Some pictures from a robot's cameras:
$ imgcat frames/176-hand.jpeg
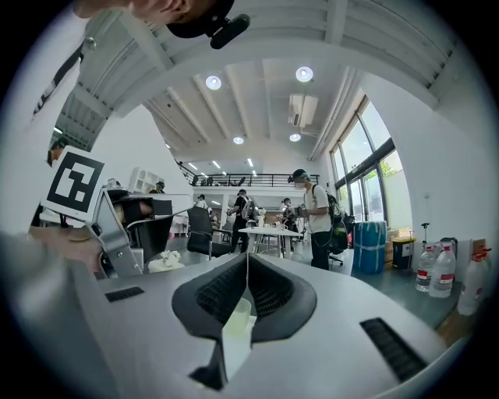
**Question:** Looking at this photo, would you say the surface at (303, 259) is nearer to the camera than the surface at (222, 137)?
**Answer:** Yep

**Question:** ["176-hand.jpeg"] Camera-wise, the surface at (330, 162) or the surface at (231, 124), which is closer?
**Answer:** The surface at (330, 162), it seems.

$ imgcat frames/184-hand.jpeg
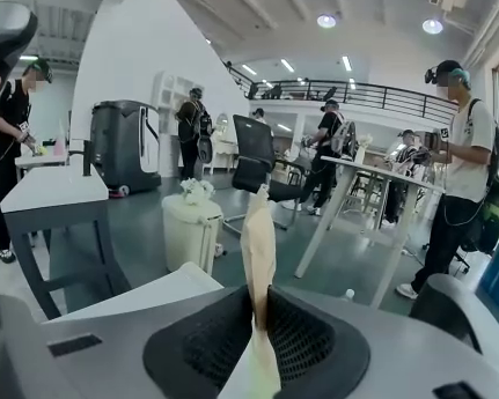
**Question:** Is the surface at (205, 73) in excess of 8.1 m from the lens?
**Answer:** Nope

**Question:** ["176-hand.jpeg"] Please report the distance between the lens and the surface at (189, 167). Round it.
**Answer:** That's 7.5 m.

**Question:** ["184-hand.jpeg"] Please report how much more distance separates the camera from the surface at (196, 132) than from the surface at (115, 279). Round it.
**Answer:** The surface at (196, 132) is 1.9 m farther back.

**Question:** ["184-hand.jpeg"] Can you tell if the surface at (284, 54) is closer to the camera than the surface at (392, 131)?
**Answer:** Nope

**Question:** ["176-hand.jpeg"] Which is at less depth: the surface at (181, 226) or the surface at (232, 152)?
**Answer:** The surface at (181, 226), I think.

